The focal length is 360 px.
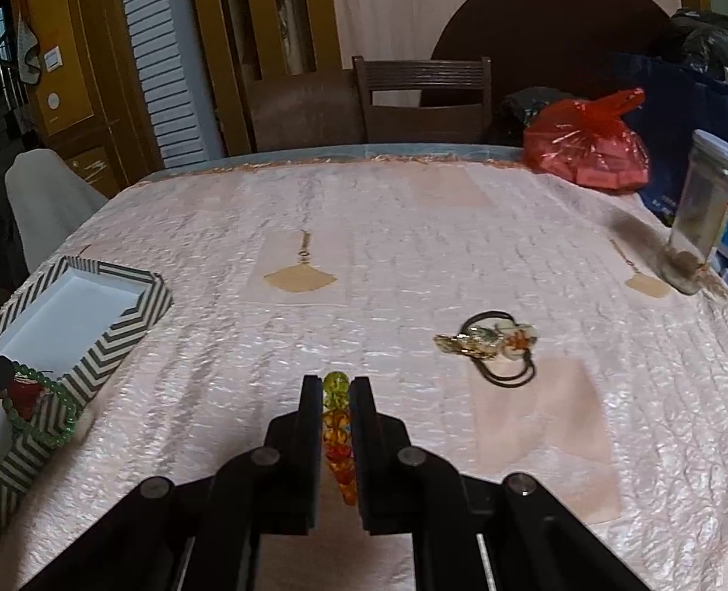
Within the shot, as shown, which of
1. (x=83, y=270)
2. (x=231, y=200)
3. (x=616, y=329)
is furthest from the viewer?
(x=231, y=200)

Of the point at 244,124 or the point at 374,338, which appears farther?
the point at 244,124

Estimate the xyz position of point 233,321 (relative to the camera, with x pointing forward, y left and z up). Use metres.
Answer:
(0.307, 0.117, -0.024)

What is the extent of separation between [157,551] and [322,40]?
1163 millimetres

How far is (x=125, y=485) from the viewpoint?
18.2 cm

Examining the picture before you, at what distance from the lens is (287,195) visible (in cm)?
50.1

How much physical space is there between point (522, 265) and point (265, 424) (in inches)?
11.23

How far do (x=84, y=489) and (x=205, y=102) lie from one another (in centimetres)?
127.9

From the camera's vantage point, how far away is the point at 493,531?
0.060 meters

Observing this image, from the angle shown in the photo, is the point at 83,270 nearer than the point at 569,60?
Yes

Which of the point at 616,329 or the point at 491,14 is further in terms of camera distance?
the point at 491,14

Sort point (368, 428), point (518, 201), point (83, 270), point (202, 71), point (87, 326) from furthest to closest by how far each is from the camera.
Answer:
point (202, 71)
point (518, 201)
point (83, 270)
point (87, 326)
point (368, 428)

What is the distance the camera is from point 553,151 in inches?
19.34

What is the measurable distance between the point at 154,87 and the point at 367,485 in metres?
1.356

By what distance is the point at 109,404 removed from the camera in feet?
0.763

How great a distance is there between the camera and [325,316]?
306 mm

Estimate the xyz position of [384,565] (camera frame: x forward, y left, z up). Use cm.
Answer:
(15.4, -1.5, -14.6)

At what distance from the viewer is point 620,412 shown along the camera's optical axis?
20.6 centimetres

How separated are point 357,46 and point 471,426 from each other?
3.920 ft

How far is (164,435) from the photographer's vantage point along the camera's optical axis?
217mm

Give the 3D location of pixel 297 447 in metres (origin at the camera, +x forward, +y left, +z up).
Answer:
(0.077, 0.015, -0.035)

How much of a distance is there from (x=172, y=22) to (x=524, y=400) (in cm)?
132.1

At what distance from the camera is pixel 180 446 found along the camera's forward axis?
0.690ft
